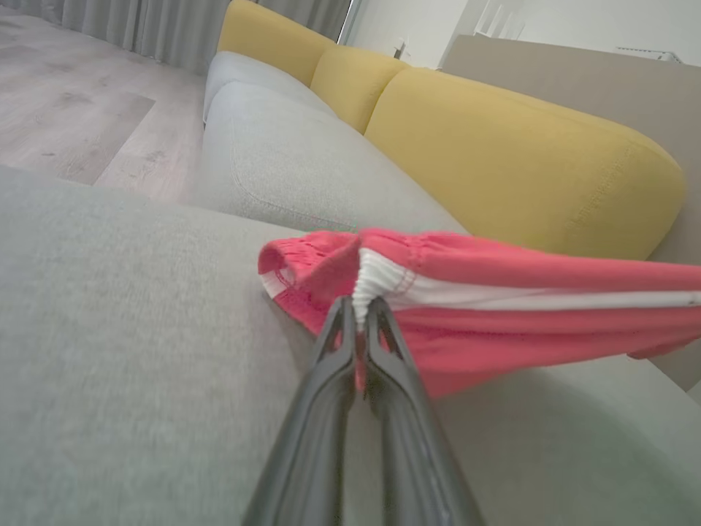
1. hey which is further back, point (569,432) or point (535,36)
Point (535,36), it's more distant.
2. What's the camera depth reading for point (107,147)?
Close to 4.1 feet.
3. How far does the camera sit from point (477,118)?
Roughly 3.2 feet.
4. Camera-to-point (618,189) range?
Roughly 2.1 feet.
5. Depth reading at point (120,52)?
Looks like 8.7 feet.
